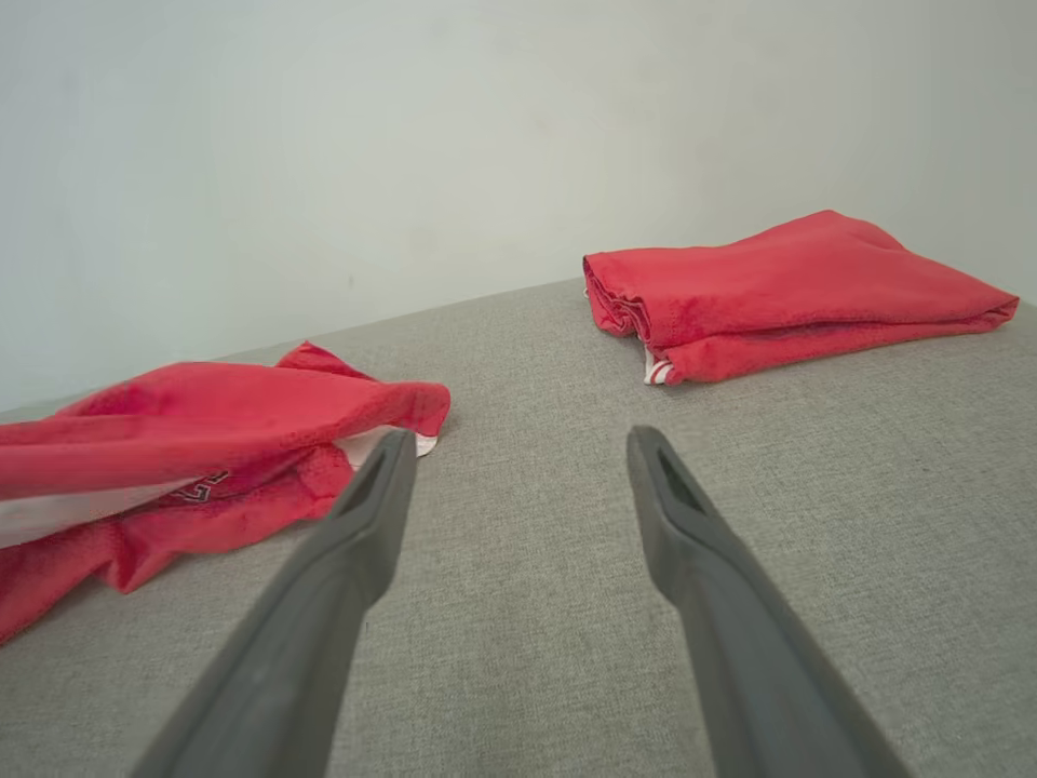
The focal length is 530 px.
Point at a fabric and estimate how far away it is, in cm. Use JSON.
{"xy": [815, 290], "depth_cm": 28.0}
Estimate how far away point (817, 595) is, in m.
0.176
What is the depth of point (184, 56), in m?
0.467
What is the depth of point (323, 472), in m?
0.236
